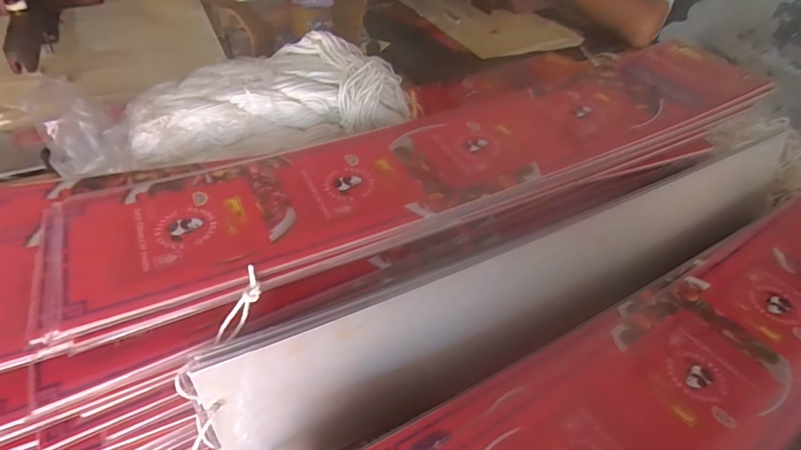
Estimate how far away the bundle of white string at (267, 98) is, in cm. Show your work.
Opposite edges: (127, 131), (393, 69)
Real size ≈ 25.5 cm
Size in pixels = √((393 - 127)² + (131 - 69)²) = 273 px
Focal length ≈ 450 px
Depth = focal length · real size / size in pixels = 450 · 25.5 / 273 = 42.0 cm
